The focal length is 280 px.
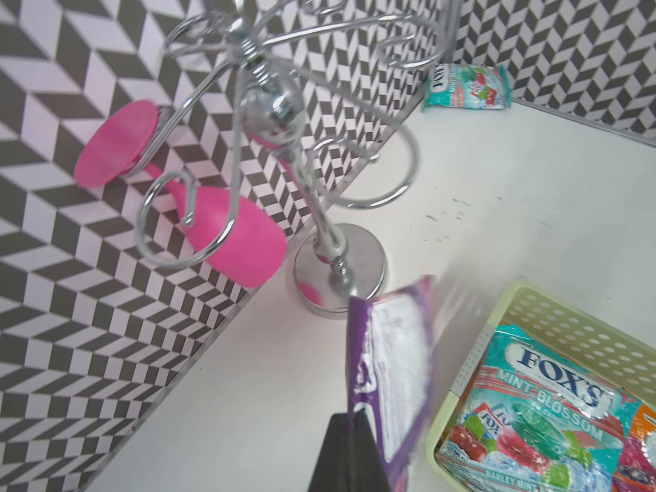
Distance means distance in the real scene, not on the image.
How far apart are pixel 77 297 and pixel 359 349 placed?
29.4 centimetres

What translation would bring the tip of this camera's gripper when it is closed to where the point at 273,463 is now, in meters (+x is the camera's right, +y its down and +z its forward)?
(-0.070, 0.196, 0.234)

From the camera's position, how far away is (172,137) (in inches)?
10.36

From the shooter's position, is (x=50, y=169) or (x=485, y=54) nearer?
(x=50, y=169)

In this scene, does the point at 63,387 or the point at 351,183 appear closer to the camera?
the point at 63,387

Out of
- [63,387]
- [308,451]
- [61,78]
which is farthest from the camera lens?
[63,387]

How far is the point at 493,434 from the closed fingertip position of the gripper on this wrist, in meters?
0.250

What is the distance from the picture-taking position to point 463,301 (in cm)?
38.0

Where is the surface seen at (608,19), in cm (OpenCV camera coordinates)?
(43.0, -32.7, 43.4)

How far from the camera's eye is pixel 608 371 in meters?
0.290

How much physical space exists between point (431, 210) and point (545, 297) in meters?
0.214

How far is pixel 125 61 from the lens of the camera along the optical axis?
217 mm

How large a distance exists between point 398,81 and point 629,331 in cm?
47.8

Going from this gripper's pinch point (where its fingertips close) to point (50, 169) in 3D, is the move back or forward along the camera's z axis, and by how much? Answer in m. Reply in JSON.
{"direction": "forward", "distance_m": 0.119}

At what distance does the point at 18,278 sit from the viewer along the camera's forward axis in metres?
0.222

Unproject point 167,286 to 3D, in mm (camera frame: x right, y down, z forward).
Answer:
(-190, 47, 329)

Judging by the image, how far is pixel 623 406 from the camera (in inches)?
9.83

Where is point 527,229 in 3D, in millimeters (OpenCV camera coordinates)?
(305, -24, 418)

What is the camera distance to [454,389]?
26.7cm

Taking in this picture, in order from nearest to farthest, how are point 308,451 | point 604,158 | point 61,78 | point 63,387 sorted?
point 308,451 < point 61,78 < point 63,387 < point 604,158

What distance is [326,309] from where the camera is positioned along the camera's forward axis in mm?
382

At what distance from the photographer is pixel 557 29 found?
47.7cm

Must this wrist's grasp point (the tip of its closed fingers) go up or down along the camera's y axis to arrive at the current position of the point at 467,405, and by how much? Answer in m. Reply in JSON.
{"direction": "down", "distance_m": 0.098}

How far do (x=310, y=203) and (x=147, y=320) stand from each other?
240mm

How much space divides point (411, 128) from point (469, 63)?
0.191 metres

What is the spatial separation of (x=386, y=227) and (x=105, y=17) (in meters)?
0.378

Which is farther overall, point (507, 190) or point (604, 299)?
point (507, 190)
